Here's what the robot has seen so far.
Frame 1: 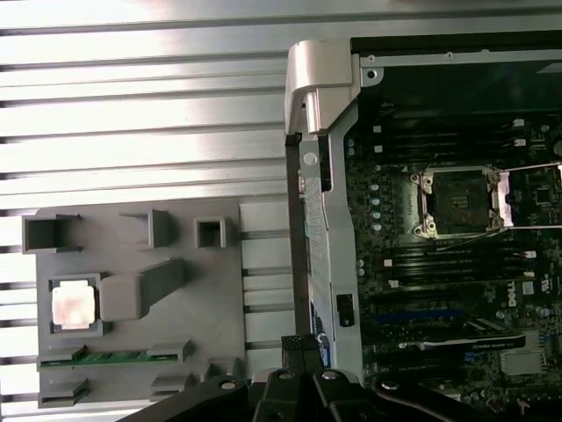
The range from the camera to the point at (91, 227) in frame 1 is 14.7 inches.
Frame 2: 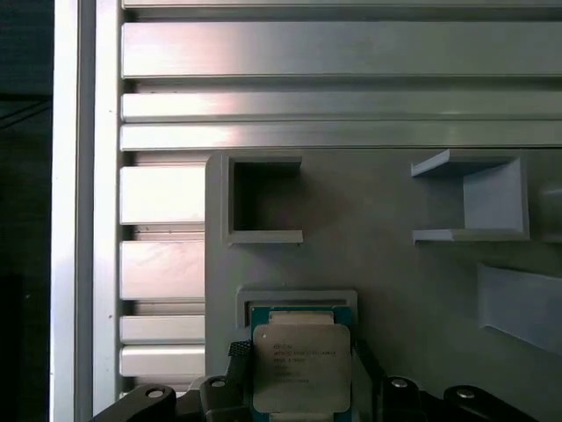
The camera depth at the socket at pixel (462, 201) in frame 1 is 14.3 inches.
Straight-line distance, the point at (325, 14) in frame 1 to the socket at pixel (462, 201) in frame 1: 10.1 inches.
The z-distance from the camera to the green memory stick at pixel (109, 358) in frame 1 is 13.9 inches.
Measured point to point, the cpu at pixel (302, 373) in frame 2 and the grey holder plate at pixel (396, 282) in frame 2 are 2.7 inches apart.
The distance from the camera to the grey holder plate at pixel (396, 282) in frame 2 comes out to 7.1 inches.
